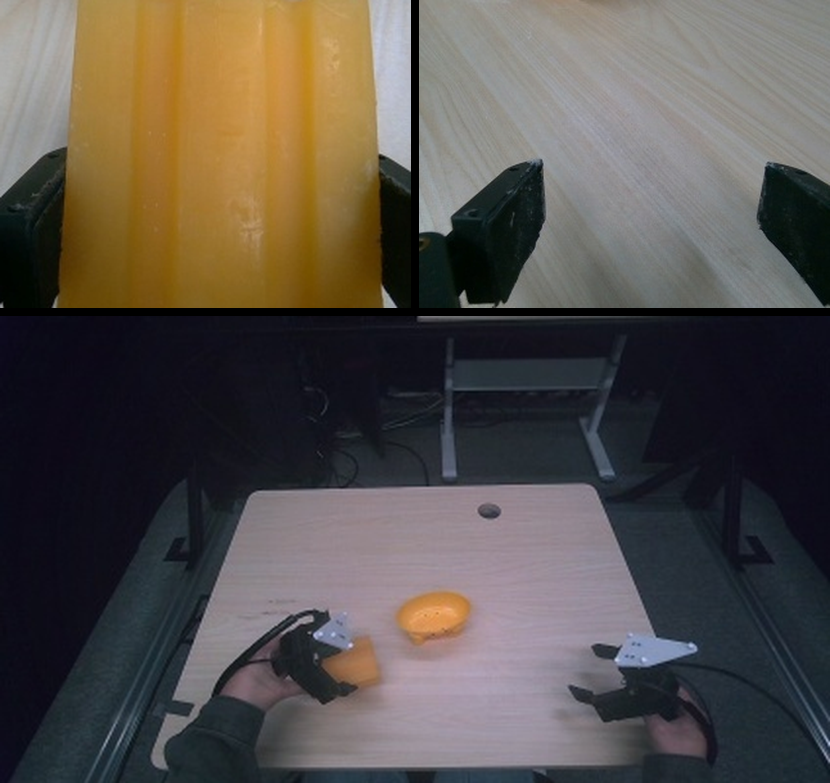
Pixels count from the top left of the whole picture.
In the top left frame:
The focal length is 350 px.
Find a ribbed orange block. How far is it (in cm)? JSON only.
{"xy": [217, 169], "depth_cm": 7.4}
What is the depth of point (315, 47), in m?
0.08
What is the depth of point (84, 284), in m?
0.07
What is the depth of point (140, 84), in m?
0.08
